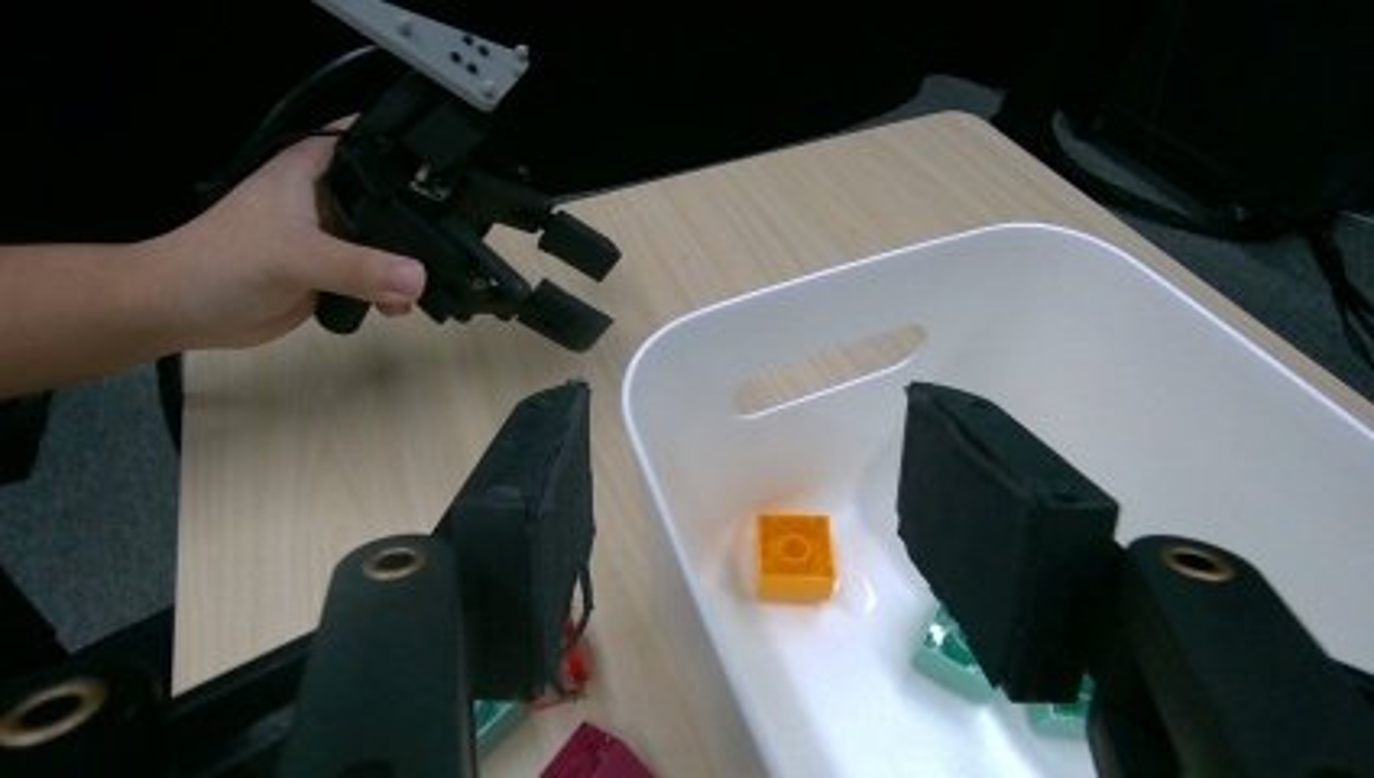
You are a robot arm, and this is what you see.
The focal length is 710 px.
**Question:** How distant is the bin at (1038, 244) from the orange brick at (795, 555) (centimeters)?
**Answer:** 15.4 cm

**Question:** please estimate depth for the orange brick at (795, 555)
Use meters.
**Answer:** 0.300 m

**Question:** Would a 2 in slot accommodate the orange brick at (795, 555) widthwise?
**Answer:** yes

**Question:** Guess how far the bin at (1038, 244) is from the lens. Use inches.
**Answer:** 9.7 in

